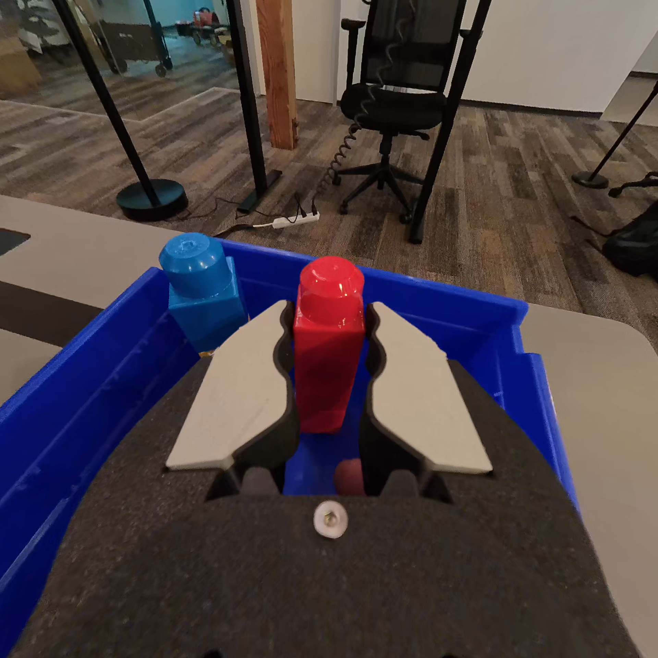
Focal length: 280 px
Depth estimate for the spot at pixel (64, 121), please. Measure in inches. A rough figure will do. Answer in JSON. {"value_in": 100}
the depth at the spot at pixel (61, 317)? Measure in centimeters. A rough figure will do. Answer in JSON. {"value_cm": 27}
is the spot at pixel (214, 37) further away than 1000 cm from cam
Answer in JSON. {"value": false}
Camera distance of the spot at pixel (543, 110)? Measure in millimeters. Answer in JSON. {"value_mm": 3164}
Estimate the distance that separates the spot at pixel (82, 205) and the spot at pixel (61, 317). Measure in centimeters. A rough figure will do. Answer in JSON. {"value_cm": 205}
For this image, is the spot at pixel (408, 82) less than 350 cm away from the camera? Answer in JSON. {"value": true}
